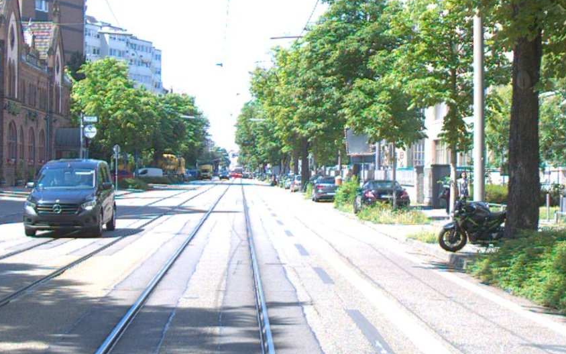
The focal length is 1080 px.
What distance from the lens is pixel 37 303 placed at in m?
12.8

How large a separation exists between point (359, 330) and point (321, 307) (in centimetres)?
204

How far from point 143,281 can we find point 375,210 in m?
23.1

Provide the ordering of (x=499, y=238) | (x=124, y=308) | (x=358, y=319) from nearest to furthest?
(x=358, y=319) < (x=124, y=308) < (x=499, y=238)

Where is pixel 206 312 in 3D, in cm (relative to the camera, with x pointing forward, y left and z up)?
(1220, 86, -145)

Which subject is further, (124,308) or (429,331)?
(124,308)

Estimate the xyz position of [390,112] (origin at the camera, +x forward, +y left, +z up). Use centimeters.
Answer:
(3785, -375, 216)

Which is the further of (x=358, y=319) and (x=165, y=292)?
(x=165, y=292)

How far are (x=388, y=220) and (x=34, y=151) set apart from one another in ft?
154

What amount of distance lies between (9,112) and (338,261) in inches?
1973

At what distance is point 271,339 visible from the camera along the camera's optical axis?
34.9ft

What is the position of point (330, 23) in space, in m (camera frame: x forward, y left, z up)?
(48.34, -2.10, 6.53)

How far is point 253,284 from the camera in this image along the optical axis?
15.5m

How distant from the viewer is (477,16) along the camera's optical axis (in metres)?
24.7

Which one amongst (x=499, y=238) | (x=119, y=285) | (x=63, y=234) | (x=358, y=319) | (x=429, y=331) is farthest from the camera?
(x=63, y=234)

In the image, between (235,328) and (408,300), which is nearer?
(235,328)

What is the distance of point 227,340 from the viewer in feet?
33.1

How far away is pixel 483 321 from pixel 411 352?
2598 mm

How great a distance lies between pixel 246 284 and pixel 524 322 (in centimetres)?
454

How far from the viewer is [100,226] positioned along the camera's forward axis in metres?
26.2

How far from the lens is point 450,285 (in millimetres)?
16359

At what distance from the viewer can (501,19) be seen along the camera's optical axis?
2238 centimetres

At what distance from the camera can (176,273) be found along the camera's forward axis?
55.4 ft
